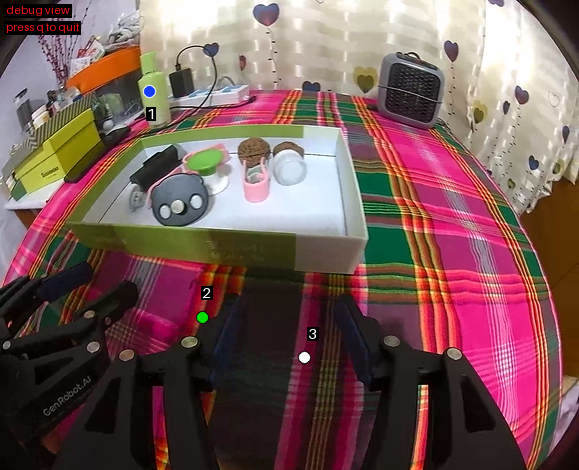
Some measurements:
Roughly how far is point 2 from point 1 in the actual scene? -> Straight line: 38.7 centimeters.
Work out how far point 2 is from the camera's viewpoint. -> Close to 12.0 centimeters.
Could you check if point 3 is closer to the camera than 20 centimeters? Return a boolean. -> True
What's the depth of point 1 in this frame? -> 26.3 centimeters from the camera.
